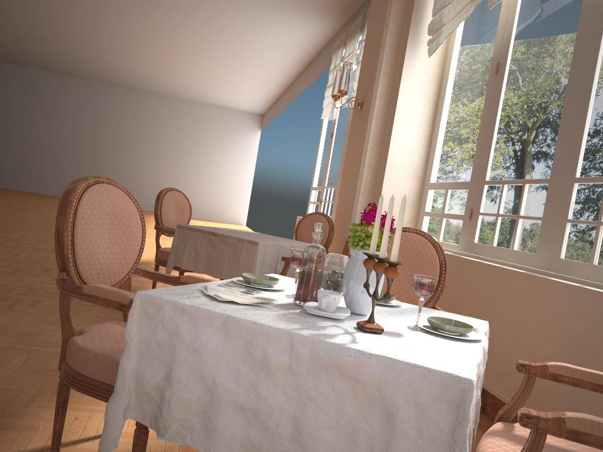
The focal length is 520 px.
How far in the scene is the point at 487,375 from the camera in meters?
2.83

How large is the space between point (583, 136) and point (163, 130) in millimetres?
16748

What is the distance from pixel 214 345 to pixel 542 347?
73.9 inches

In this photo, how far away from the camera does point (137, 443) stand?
142 centimetres

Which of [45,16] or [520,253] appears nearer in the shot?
[520,253]

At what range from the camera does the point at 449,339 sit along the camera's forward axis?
1272mm

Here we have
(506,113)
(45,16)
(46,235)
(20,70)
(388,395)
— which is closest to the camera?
(388,395)

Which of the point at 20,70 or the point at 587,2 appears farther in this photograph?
the point at 20,70

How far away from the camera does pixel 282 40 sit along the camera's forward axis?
985 centimetres

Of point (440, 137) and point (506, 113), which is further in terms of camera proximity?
point (440, 137)

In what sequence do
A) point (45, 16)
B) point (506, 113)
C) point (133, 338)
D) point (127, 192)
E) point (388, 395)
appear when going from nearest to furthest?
1. point (388, 395)
2. point (133, 338)
3. point (127, 192)
4. point (506, 113)
5. point (45, 16)

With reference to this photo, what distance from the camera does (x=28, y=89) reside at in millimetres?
16971

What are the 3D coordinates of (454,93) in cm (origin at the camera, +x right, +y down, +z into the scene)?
(120, -109, 409)

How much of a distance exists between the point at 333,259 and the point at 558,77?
84.7 inches

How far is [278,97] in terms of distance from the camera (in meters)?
15.2

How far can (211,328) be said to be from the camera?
1.16 metres

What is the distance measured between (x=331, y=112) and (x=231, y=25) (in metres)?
3.09

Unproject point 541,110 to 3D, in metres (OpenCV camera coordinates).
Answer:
(1.37, -0.70, 2.99)

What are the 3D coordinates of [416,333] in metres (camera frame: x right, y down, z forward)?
(0.28, 0.25, 1.28)

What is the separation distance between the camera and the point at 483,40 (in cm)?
376

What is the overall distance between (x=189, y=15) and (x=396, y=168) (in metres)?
6.58

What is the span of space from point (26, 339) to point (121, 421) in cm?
190

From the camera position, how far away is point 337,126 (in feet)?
24.7
